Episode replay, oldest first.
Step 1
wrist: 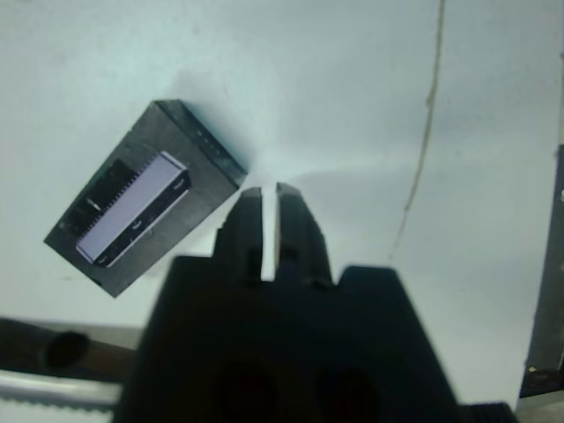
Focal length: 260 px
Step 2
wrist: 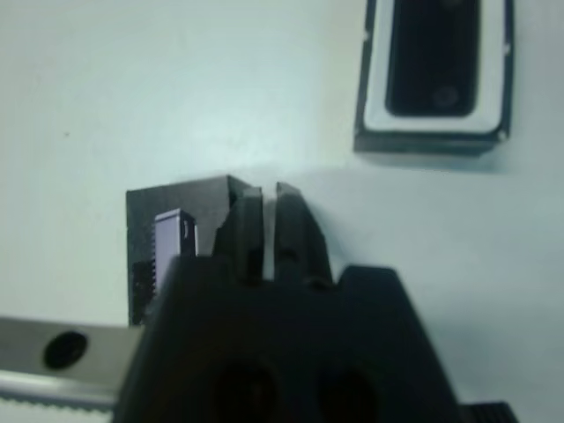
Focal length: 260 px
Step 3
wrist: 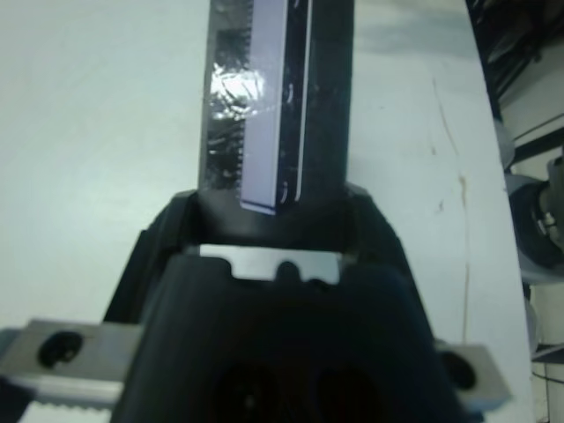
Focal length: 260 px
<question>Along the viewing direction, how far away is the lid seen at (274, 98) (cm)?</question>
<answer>approximately 9 cm</answer>
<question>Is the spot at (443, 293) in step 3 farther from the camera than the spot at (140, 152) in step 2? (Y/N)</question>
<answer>Y</answer>
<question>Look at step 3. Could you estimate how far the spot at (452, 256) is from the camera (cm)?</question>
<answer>approximately 20 cm</answer>
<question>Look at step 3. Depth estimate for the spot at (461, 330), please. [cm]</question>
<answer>approximately 18 cm</answer>
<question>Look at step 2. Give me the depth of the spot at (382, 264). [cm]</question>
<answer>approximately 11 cm</answer>
